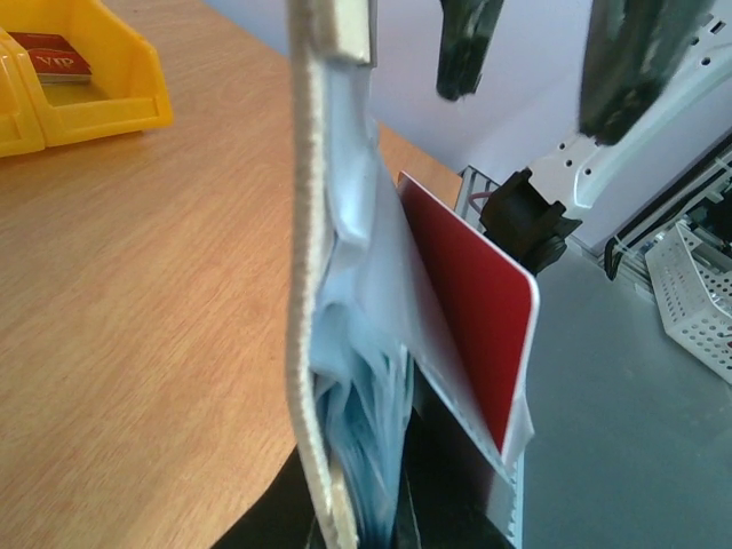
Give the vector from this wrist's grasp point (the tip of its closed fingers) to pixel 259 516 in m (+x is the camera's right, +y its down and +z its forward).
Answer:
(-0.014, -0.003, -0.039)

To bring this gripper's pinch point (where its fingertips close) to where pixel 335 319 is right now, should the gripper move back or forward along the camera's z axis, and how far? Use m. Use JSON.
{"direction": "back", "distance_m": 0.035}

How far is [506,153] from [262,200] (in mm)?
462

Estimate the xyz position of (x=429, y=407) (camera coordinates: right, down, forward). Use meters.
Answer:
(0.011, 0.023, 0.076)

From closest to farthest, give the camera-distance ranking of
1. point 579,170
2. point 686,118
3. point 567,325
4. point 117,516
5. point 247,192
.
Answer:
point 117,516 < point 579,170 < point 247,192 < point 567,325 < point 686,118

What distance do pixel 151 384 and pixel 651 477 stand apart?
499mm

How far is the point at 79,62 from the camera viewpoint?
43.4 centimetres

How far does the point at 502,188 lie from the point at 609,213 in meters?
0.401

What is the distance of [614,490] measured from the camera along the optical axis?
0.431 metres

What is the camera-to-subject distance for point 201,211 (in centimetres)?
41.5

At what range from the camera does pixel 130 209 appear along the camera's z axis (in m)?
0.377

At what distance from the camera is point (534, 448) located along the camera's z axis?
0.417 meters

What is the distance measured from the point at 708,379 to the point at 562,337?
0.316 metres

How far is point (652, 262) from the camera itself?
0.854 metres

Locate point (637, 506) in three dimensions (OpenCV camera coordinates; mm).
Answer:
(268, 228, 431)

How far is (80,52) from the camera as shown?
1.439 feet

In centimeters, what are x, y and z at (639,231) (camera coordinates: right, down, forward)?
(45.9, -6.5, 73.4)

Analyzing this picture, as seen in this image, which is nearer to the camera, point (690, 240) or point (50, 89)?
point (50, 89)

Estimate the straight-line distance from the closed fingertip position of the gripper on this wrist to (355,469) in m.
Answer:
0.035

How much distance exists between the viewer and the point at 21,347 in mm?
271

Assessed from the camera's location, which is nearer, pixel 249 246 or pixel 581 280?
pixel 249 246

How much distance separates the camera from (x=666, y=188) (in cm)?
69.7

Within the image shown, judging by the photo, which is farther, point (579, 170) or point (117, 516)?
point (579, 170)

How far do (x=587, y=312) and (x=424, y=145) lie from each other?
37.2cm

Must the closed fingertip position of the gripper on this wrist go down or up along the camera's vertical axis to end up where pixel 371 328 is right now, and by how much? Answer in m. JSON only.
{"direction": "up", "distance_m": 0.026}

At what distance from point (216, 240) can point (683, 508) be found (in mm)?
541

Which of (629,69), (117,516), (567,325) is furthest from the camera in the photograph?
(567,325)
